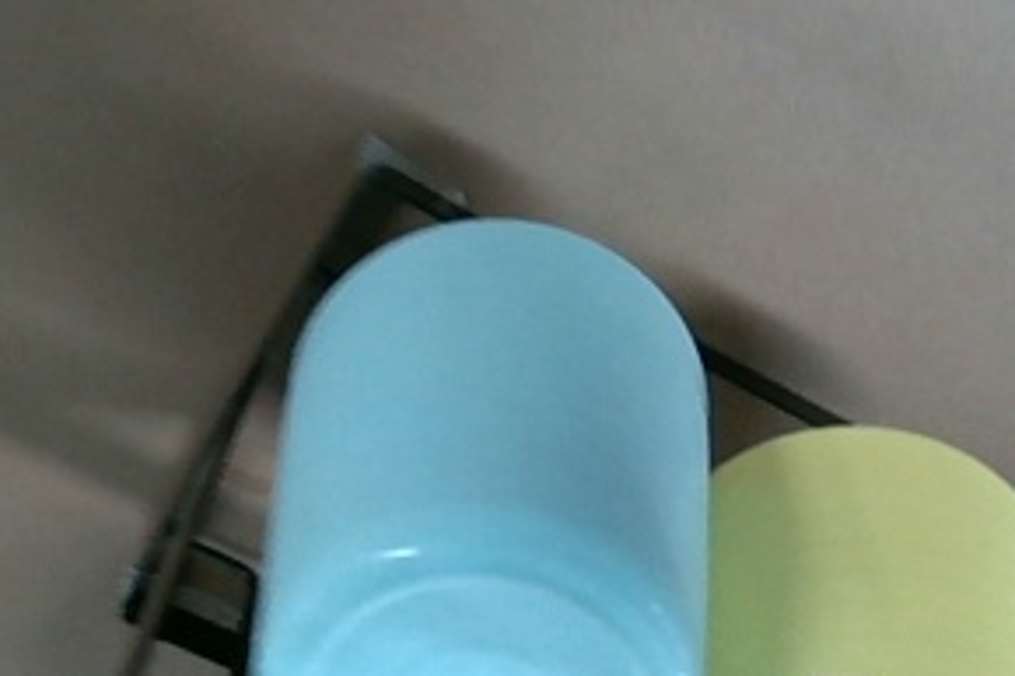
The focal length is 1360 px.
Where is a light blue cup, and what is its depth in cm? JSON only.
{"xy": [484, 565], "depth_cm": 16.8}
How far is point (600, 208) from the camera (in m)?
0.318
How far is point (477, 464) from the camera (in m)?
0.178
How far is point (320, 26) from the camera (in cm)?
30.1
